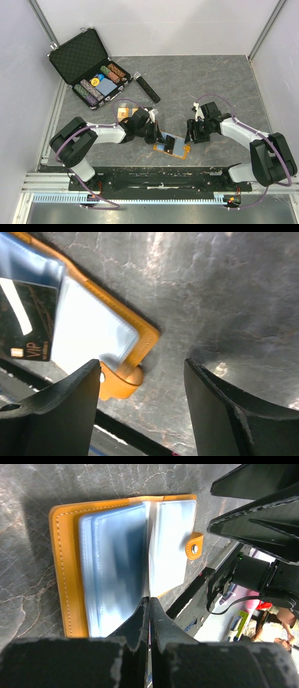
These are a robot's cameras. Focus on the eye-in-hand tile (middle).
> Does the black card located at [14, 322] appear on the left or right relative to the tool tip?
left
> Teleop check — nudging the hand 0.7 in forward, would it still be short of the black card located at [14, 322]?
yes
